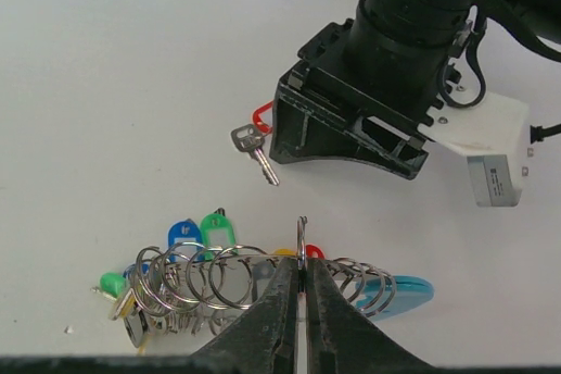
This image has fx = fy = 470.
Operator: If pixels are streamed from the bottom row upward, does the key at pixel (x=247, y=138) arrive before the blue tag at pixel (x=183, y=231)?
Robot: No
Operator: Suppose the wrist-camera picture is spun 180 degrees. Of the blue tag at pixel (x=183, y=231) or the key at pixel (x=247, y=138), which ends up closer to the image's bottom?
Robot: The key
